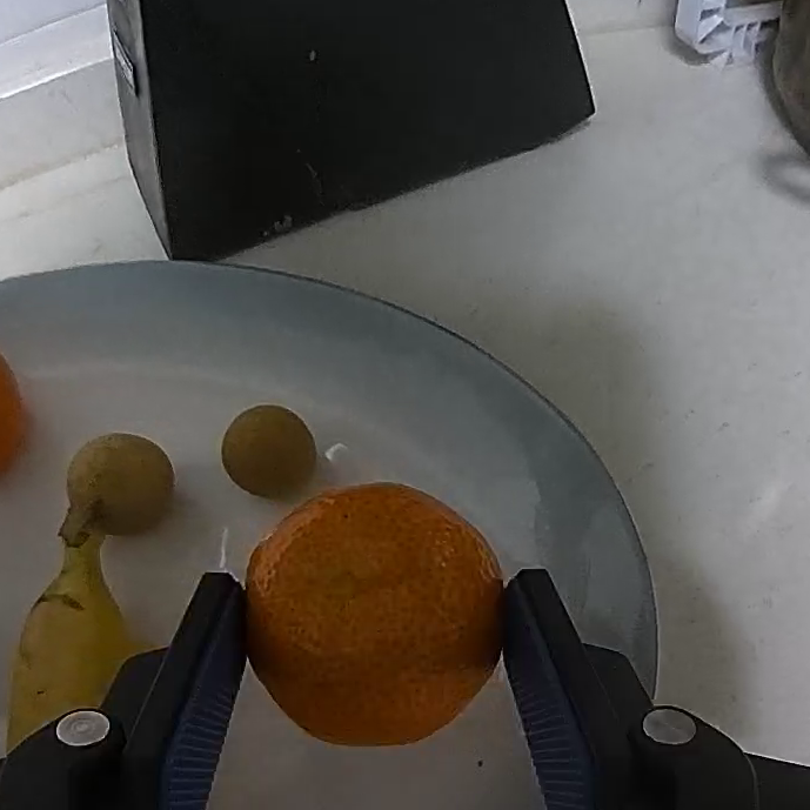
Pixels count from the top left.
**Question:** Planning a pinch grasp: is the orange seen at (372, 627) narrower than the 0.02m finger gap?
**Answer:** no

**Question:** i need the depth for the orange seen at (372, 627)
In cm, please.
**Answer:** around 10.4cm

